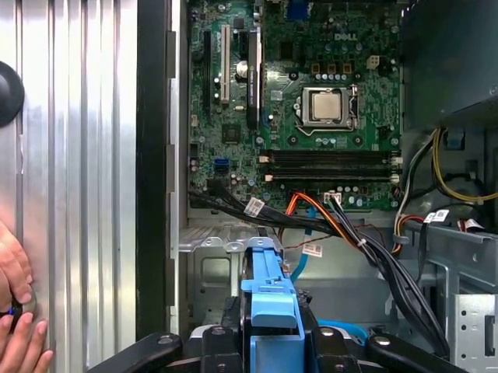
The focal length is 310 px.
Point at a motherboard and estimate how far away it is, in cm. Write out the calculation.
Position in the image: (294, 88)
Opposite edges: (191, 105), (400, 105)
Span in the image = 400 − 191 = 209 px
True span ≈ 24.3 cm
Depth = focal length × true span ÷ span in the image = 310 × 24.3 ÷ 209 = 36.0 cm
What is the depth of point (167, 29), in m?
0.202
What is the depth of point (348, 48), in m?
0.355
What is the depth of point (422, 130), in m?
0.357
